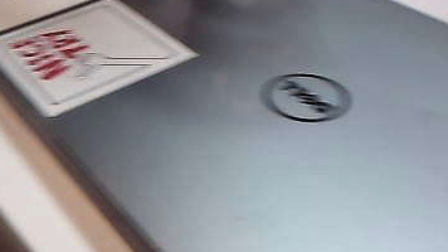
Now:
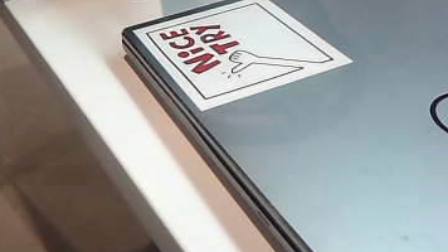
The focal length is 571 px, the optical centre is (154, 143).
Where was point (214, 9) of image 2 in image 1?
[65, 14]
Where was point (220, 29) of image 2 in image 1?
[70, 34]
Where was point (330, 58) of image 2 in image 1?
[175, 54]
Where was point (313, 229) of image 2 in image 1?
[154, 221]
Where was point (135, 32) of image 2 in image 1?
out of view
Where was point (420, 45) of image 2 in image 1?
[258, 33]
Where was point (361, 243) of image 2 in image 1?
[197, 228]
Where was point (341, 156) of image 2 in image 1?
[182, 147]
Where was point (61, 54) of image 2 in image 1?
out of view
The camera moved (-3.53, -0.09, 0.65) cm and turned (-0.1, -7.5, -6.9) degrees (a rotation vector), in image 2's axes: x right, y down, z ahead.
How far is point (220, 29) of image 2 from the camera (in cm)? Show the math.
In image 1: (70, 34)
Lens distortion: small
With the camera's turn undone = (70, 34) rotated by (0.1, 7.5, 6.9) degrees = (159, 29)
Disparity in x = 159 - 220 = -61 px
Pixels from centre = 159 - 154 = 5 px
Depth = (focal length * move right - pixels from centre * move ahead) / disparity = (571 * (-3.53) - 5 * 0.65) / (-61) = (-2015.63 - 3.25) / (-61) = -2018.88 / (-61) = 33.1 cm
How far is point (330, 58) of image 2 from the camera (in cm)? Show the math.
In image 1: (175, 54)
Lens distortion: small
With the camera's turn undone = (175, 54) rotated by (0.1, 7.5, 6.9) degrees = (261, 59)
Disparity in x = 261 - 330 = -69 px
Pixels from centre = 261 - 154 = 107 px
Depth = (focal length * move right - pixels from centre * move ahead) / disparity = (571 * (-3.53) - 107 * 0.65) / (-69) = (-2015.63 - 69.55) / (-69) = -2085.18 / (-69) = 30.2 cm
